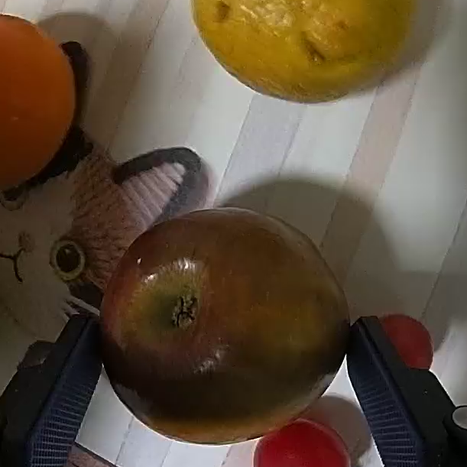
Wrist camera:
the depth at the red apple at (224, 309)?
approximately 9.7 centimeters
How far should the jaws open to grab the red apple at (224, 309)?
approximately 5.8 centimeters
